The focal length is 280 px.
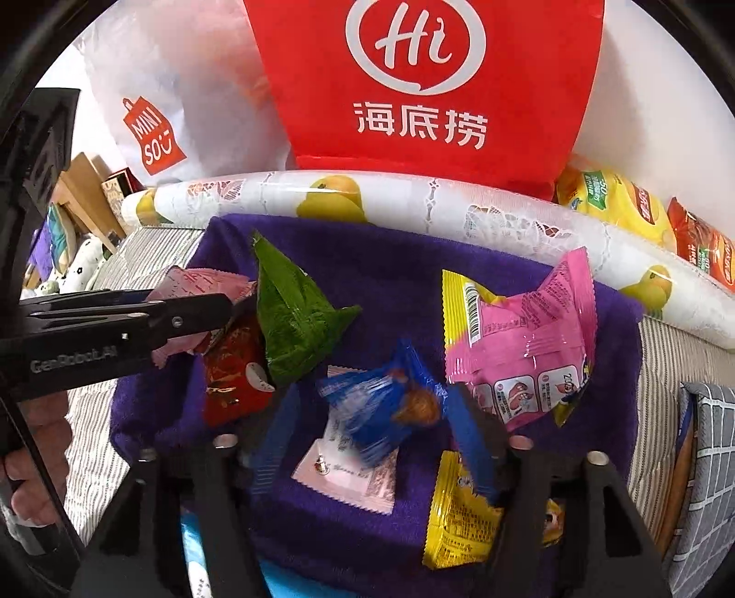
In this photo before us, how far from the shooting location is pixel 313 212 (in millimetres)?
187

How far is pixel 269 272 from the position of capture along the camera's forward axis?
0.144 m

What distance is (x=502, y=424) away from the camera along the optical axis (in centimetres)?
8.1

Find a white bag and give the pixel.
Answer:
(183, 92)

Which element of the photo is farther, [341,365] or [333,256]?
[333,256]

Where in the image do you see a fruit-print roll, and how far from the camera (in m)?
[413,201], 0.165 m

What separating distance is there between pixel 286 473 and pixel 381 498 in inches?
2.34

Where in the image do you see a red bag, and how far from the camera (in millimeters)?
(426, 82), 130 millimeters

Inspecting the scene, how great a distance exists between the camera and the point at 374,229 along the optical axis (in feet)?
0.598

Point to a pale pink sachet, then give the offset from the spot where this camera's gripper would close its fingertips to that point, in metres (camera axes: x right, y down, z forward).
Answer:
[349, 477], offset (-0.013, 0.048, -0.003)

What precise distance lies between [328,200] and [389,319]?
89 millimetres

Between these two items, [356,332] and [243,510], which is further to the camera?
[356,332]

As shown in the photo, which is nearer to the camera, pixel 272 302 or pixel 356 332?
pixel 272 302

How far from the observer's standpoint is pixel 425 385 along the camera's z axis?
0.443 ft

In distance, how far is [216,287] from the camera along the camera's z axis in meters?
0.150

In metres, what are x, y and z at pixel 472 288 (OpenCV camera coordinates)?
(0.057, -0.013, 0.155)

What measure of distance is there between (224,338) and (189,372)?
5.4 centimetres

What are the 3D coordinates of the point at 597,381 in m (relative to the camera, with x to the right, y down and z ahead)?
(0.144, 0.044, 0.135)

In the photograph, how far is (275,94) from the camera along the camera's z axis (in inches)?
6.33

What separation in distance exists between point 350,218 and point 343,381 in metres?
0.106

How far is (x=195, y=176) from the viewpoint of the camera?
21.5 cm
